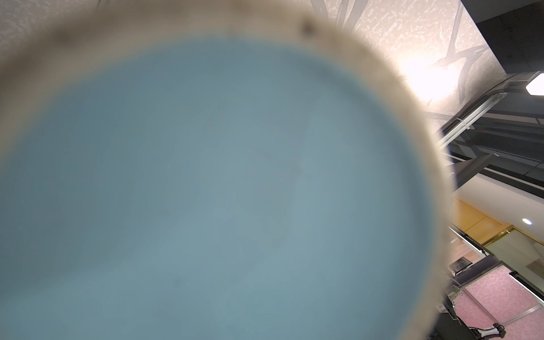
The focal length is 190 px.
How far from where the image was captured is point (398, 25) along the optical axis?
56.1 centimetres

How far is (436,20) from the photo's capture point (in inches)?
21.74

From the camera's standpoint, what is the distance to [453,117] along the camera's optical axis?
0.643 metres

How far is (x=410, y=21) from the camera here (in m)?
0.557

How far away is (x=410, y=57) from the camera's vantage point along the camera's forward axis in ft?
1.933

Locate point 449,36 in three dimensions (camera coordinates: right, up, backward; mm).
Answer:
(528, 369, -563)

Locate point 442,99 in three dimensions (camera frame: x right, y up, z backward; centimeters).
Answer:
(56.5, 21.5, -62.6)

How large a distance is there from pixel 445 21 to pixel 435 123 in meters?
0.279

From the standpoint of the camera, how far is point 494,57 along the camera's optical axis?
22.64 inches

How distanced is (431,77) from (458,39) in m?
0.106

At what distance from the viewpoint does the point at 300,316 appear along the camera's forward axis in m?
0.080

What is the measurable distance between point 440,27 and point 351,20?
0.259 meters

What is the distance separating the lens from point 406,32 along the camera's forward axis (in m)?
0.567

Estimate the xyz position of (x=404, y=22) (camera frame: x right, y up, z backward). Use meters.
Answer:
(0.391, 0.403, -0.559)

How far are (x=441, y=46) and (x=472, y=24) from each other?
0.280 ft

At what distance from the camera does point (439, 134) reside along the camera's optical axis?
2.158 ft
